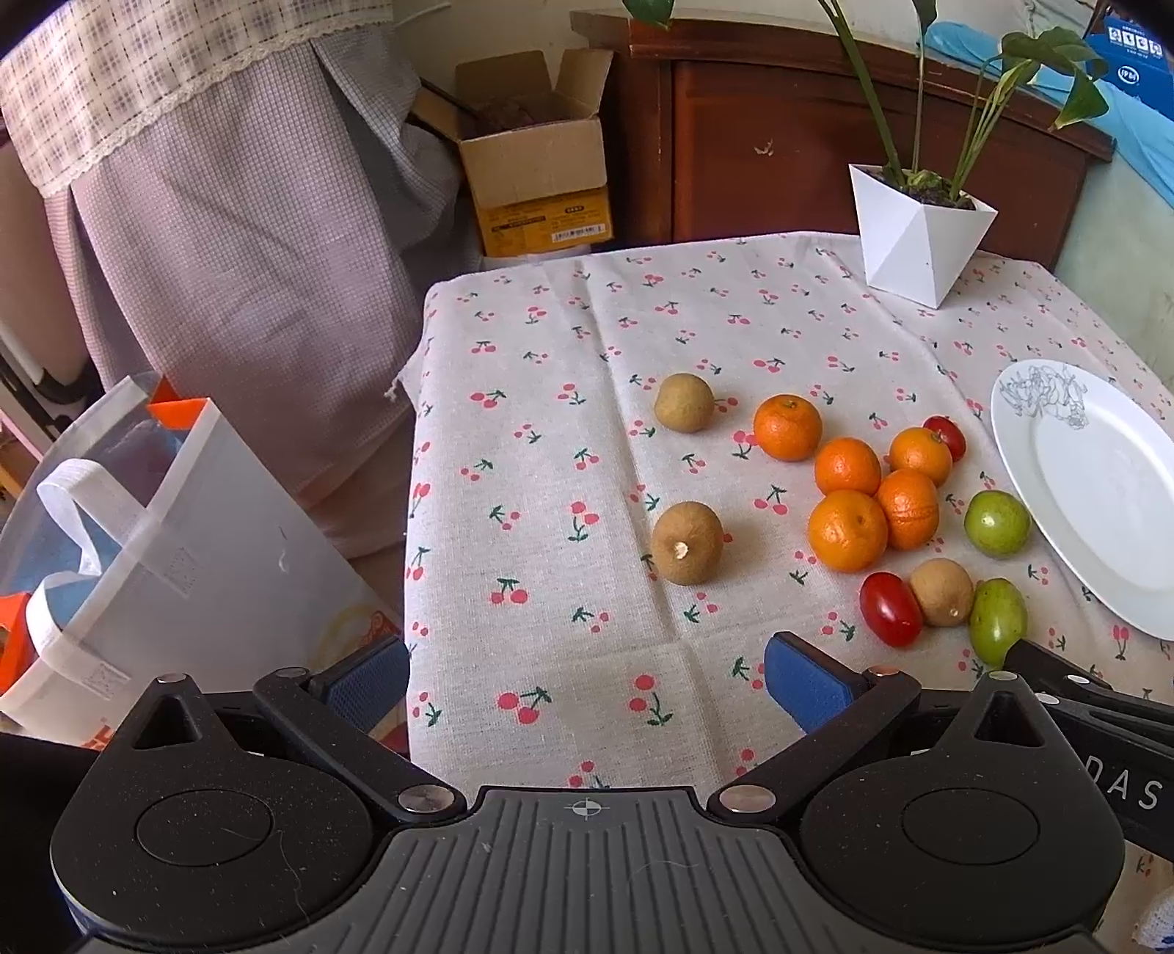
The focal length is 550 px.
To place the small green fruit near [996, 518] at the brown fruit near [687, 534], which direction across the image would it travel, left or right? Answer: left
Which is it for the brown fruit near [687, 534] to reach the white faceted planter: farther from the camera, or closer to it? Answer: farther
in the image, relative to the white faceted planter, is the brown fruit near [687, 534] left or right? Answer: left
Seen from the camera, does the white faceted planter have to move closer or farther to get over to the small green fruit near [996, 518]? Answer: closer
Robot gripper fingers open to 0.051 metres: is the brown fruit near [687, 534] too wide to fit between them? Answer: no
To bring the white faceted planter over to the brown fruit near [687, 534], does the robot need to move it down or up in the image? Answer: down
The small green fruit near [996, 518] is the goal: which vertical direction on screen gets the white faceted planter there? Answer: down
